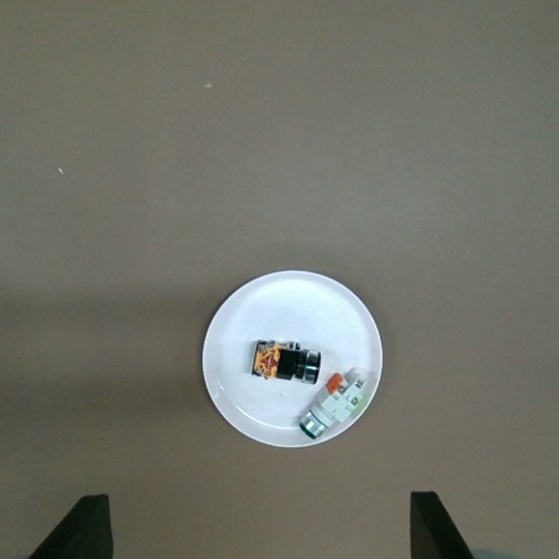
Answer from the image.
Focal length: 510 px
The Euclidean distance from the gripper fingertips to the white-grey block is 35 cm.
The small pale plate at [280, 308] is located 37 cm from the end effector's fingertips.
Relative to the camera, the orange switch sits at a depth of 51 cm.
